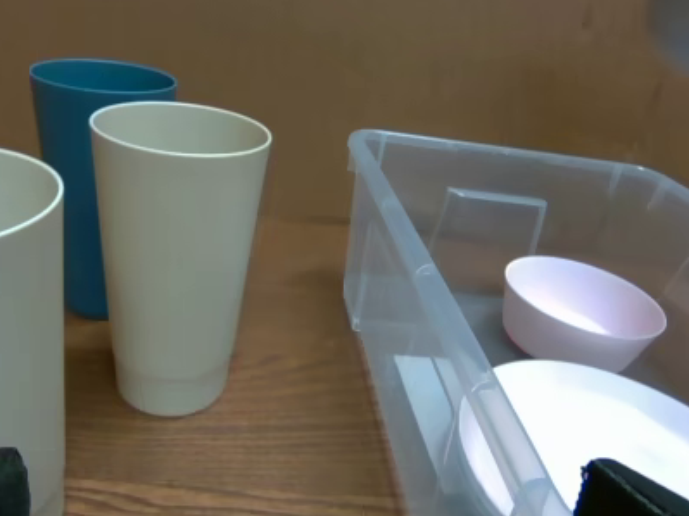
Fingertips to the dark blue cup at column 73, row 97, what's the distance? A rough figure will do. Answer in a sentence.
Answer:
Distance from the claw tips to the dark blue cup at column 73, row 97 is estimated at 11 in.
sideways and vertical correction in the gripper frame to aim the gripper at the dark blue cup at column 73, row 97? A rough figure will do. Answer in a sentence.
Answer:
The in-plane displacement from the gripper axis to the dark blue cup at column 73, row 97 amounts to 5 in left and 1 in up.
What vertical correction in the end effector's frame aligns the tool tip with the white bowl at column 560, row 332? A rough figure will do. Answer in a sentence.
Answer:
For the arm to point straight at the white bowl at column 560, row 332, its up/down shift in the end effector's frame is 5 in down.
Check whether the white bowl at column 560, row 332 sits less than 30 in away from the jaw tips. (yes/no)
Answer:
yes
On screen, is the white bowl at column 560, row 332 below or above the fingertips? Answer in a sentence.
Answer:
The white bowl at column 560, row 332 appears above the fingertips in the picture.
